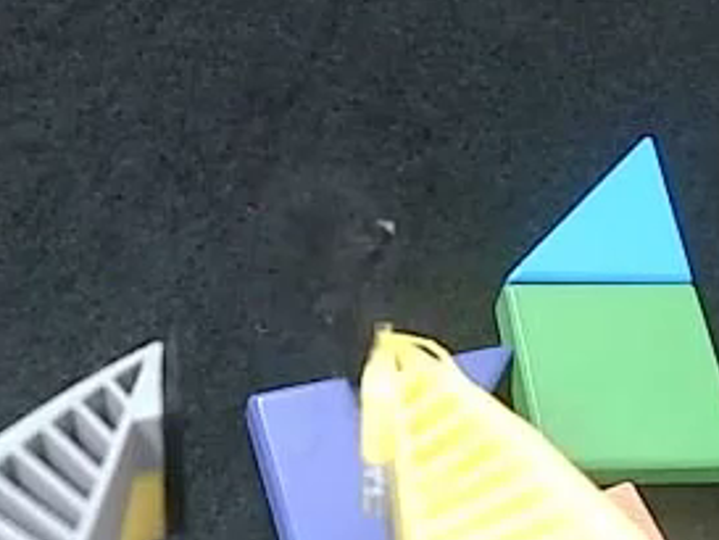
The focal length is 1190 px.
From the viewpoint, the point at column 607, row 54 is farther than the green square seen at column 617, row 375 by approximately 4.9 cm.
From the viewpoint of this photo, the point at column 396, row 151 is 23.3 cm away.
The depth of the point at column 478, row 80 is 24.6 cm.
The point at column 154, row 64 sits 23.7 cm from the camera.
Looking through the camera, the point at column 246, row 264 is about 21.5 cm away.
